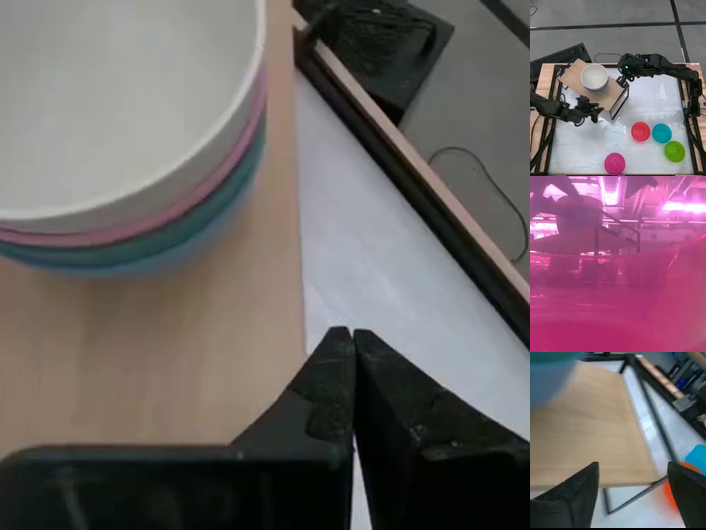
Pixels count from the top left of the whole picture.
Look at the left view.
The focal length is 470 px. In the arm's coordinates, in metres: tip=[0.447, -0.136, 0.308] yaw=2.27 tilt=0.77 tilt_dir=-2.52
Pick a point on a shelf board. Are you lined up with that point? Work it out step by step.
Shelf board: at (272, 339)
Where the gripper would land if it went straight down: (302, 416)
Error right in the picture: about -0.018 m
Error up in the picture: about 0.042 m
Picture right, in the arm's axes = (cos(yaw), sin(yaw)) = (cos(2.27), sin(2.27)) = (-0.644, 0.765)
Picture up, in the arm's axes = (-sin(yaw), cos(yaw)) = (-0.765, -0.644)
Move = error right * picture right + error up * picture up = -0.018 * (-0.644, 0.765) + 0.042 * (-0.765, -0.644) = (-0.021, -0.041) m
Target = tip + move = (0.447, -0.136) + (-0.021, -0.041) = (0.426, -0.177) m
Distance to move = sqrt((-0.021)^2 + (-0.041)^2) = 0.046 m
Lined up (within 0.02 m)? 0.046 >= 0.02, so no
